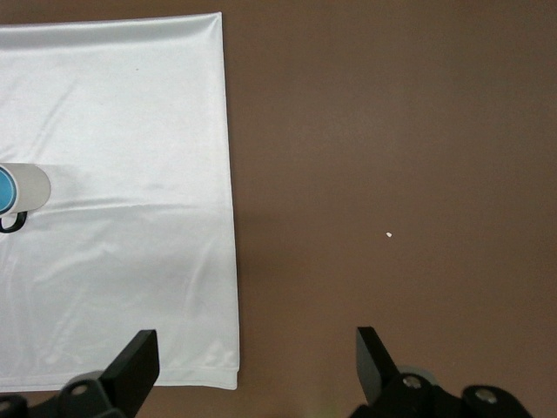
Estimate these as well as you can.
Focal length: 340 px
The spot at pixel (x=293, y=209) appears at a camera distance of 63 cm.
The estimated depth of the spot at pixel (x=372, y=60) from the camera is 59 cm.
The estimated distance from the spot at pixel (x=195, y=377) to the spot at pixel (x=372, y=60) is 70 cm.
